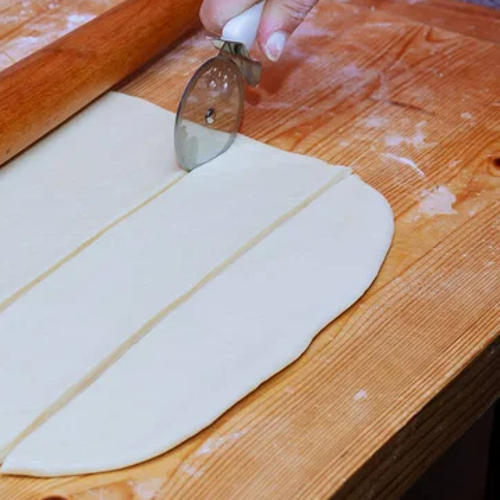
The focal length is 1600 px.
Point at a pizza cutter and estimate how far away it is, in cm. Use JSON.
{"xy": [217, 94], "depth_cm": 103.7}
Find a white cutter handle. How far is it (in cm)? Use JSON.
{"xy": [244, 27], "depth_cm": 100.9}
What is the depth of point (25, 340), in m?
0.90
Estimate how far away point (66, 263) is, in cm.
95.1
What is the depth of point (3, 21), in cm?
122.3
